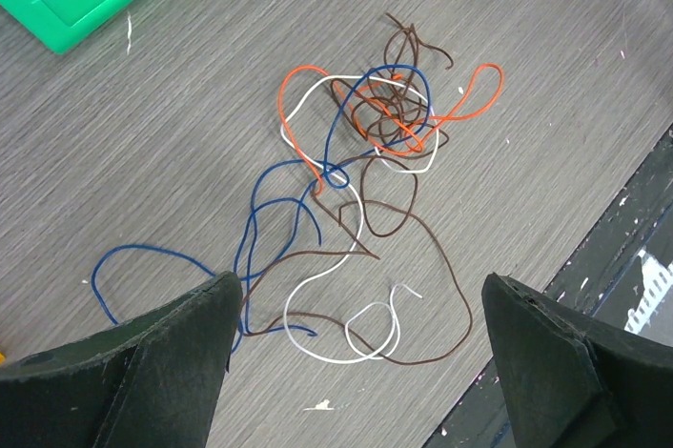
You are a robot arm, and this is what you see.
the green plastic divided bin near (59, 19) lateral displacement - Left by 0.163 m.
